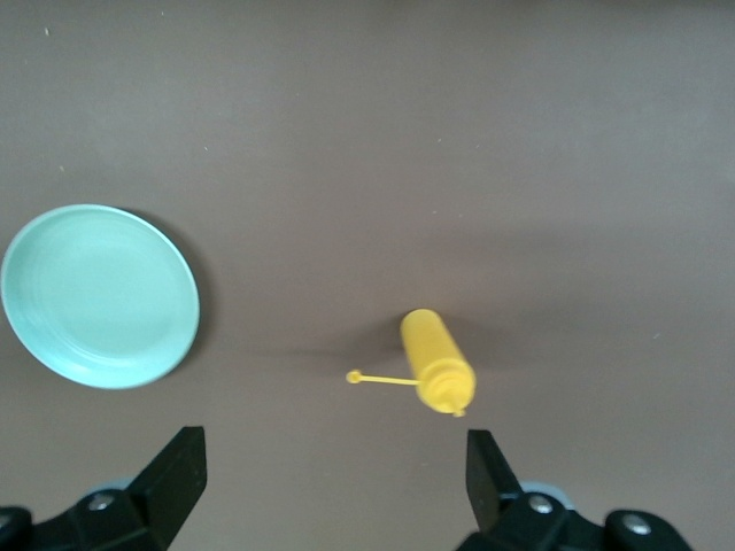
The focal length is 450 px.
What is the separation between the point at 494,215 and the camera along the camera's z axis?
47.7cm

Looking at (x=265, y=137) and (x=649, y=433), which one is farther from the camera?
(x=649, y=433)

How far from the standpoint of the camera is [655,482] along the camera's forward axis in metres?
0.570

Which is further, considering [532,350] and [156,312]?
[532,350]

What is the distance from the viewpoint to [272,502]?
0.556 metres

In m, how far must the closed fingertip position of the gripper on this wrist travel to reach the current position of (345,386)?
0.363

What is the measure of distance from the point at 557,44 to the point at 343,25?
212 mm

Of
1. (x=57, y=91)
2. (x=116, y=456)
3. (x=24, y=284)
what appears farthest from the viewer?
(x=116, y=456)

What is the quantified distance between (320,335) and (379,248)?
11.9 cm

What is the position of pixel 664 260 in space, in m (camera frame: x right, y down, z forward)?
(0.331, -0.020, 0.496)

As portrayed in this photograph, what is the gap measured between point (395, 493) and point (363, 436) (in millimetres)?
92

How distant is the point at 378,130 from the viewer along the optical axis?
0.452 metres

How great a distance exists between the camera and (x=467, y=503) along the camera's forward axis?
1.863ft

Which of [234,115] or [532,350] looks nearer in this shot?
[234,115]

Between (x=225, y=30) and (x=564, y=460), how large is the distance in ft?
2.040

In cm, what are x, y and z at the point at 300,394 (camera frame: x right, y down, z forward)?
(-8.2, 13.7, 52.1)

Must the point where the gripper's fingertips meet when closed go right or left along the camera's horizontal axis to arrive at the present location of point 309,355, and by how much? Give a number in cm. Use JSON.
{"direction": "left", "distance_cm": 5.9}

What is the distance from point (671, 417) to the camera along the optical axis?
54.7 centimetres

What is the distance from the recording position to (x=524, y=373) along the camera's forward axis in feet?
1.719

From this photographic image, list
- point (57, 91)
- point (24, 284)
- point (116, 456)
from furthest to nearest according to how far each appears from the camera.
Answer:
point (116, 456) > point (24, 284) > point (57, 91)

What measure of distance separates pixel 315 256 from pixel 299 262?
0.061ft

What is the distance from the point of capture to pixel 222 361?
1.664ft

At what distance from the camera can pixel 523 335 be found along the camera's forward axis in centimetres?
51.2

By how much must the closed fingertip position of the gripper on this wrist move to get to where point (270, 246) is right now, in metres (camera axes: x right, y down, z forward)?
(-0.096, -0.093, 0.313)

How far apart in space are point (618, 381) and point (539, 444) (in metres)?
0.123

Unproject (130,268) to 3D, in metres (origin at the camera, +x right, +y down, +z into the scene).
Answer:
(-0.255, -0.010, 0.470)

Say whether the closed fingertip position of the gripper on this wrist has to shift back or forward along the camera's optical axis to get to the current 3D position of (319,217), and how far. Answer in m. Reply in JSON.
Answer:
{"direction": "forward", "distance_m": 0.307}
